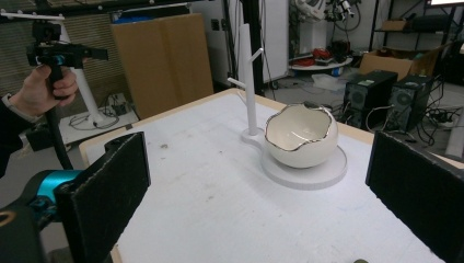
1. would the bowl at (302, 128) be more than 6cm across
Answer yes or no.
Yes.
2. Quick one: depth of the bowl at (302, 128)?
47.5cm.
